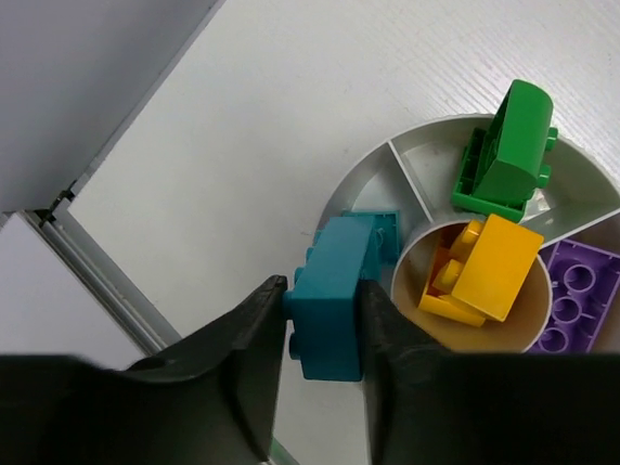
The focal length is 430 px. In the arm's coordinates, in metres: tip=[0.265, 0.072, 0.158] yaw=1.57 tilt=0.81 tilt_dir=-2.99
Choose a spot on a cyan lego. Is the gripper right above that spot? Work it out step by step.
Cyan lego: pixel (332, 323)
Spot straight below the gripper: (323, 286)
Error right in the picture: about 0.007 m
Error up in the picture: about -0.007 m
Picture right, in the arm's axes = (cos(yaw), sin(yaw)) = (cos(1.57), sin(1.57)) = (0.001, 1.000)
Picture up, in the arm's axes = (-sin(yaw), cos(yaw)) = (-1.000, 0.001)
Move = error right * picture right + error up * picture up = 0.007 * (0.001, 1.000) + (-0.007) * (-1.000, 0.001) = (0.007, 0.007) m
New position = tip + move = (0.265, 0.072) + (0.007, 0.007) = (0.272, 0.079) m
Distance to move = sqrt(0.007^2 + 0.007^2) = 0.010 m
Lined up (within 0.02 m)? 0.010 < 0.02, so yes
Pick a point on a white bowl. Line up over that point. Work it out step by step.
White bowl: pixel (428, 167)
Spot straight below the gripper: (323, 286)
Error right in the picture: about 0.039 m
Error up in the picture: about 0.050 m
Picture right, in the arm's axes = (cos(yaw), sin(yaw)) = (cos(1.57), sin(1.57)) = (0.001, 1.000)
Picture up, in the arm's axes = (-sin(yaw), cos(yaw)) = (-1.000, 0.001)
Move = error right * picture right + error up * picture up = 0.039 * (0.001, 1.000) + 0.050 * (-1.000, 0.001) = (-0.050, 0.039) m
New position = tip + move = (0.265, 0.072) + (-0.050, 0.039) = (0.215, 0.111) m
Distance to move = sqrt((-0.050)^2 + 0.039^2) = 0.063 m
Lined up to begin with (within 0.02 m)? 0.063 >= 0.02, so no
